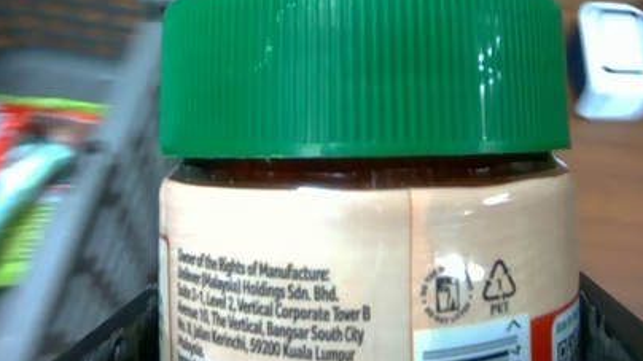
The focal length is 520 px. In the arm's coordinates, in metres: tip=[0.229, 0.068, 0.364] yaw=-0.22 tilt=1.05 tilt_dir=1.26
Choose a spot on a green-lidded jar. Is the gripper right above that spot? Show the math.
Green-lidded jar: at (370, 220)
Where the gripper would land: (372, 301)
Error right in the picture ≈ -0.006 m
Error up in the picture ≈ 0.000 m
Picture right, in the arm's axes = (cos(yaw), sin(yaw)) = (cos(-0.22), sin(-0.22)) = (0.976, -0.218)
Picture up, in the arm's axes = (-sin(yaw), cos(yaw)) = (0.218, 0.976)
Move = error right × picture right + error up × picture up = -0.006 × (0.976, -0.218) + 0.000 × (0.218, 0.976) = (-0.006, 0.001) m
Goal = tip + move = (0.229, 0.068) + (-0.006, 0.001) = (0.223, 0.069) m
Distance to move = √((-0.006)² + 0.001²) = 0.006 m
Lined up (within 0.02 m)? 0.006 < 0.02, so yes
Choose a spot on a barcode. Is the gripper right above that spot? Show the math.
Barcode: at (473, 357)
Where the gripper would land: (372, 301)
Error right in the picture ≈ 0.007 m
Error up in the picture ≈ -0.014 m
Picture right, in the arm's axes = (cos(yaw), sin(yaw)) = (cos(-0.22), sin(-0.22)) = (0.976, -0.218)
Picture up, in the arm's axes = (-sin(yaw), cos(yaw)) = (0.218, 0.976)
Move = error right × picture right + error up × picture up = 0.007 × (0.976, -0.218) + (-0.014) × (0.218, 0.976) = (0.004, -0.015) m
Goal = tip + move = (0.229, 0.068) + (0.004, -0.015) = (0.233, 0.053) m
Distance to move = √(0.004² + (-0.015)²) = 0.016 m
Lined up (within 0.02 m)? 0.016 < 0.02, so yes
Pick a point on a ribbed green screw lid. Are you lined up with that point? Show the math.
Ribbed green screw lid: at (335, 61)
Where the gripper would land: (372, 301)
Error right in the picture ≈ -0.012 m
Error up in the picture ≈ 0.016 m
Picture right, in the arm's axes = (cos(yaw), sin(yaw)) = (cos(-0.22), sin(-0.22)) = (0.976, -0.218)
Picture up, in the arm's axes = (-sin(yaw), cos(yaw)) = (0.218, 0.976)
Move = error right × picture right + error up × picture up = -0.012 × (0.976, -0.218) + 0.016 × (0.218, 0.976) = (-0.008, 0.018) m
Goal = tip + move = (0.229, 0.068) + (-0.008, 0.018) = (0.221, 0.086) m
Distance to move = √((-0.008)² + 0.018²) = 0.01970 m
Lined up (within 0.02 m)? 0.01970 < 0.02, so yes
